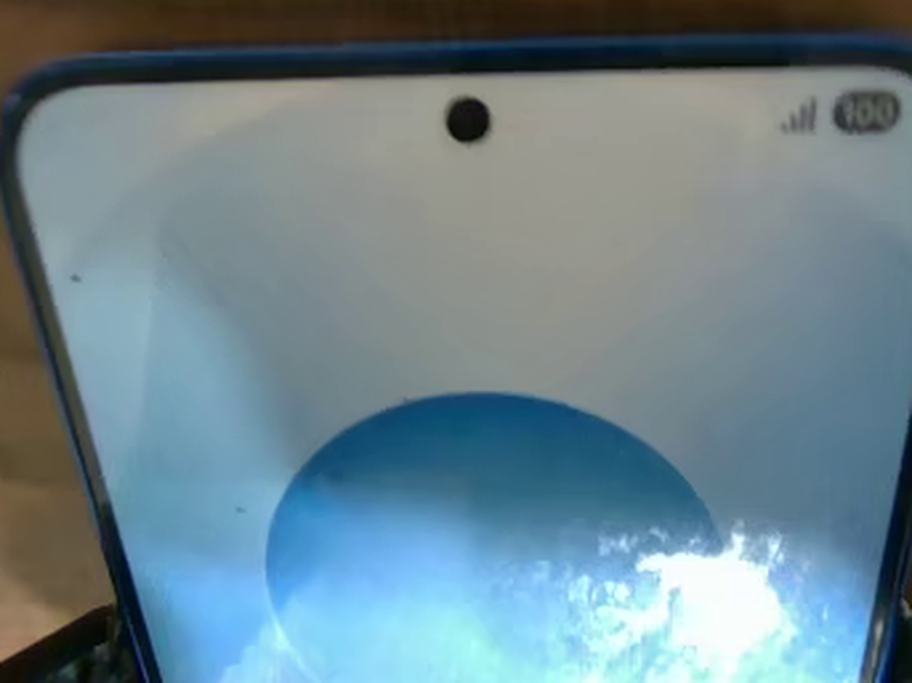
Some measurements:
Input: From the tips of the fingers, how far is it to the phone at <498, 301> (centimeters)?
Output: 4.7 cm
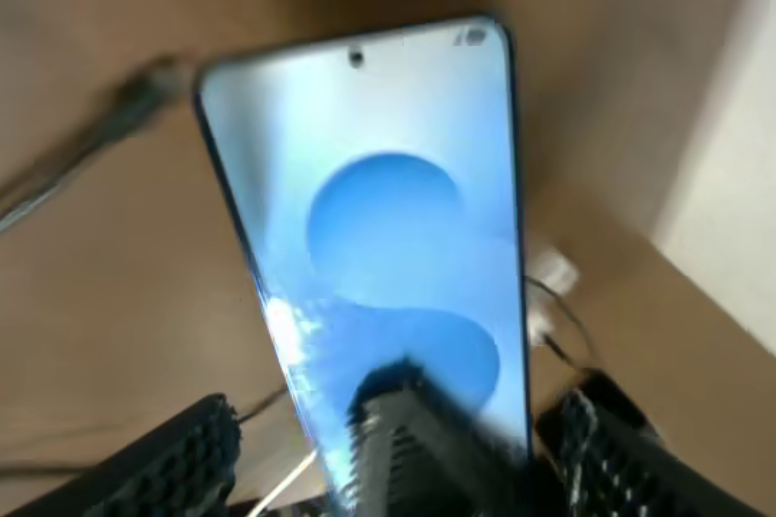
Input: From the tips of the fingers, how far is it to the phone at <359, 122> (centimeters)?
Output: 6.5 cm
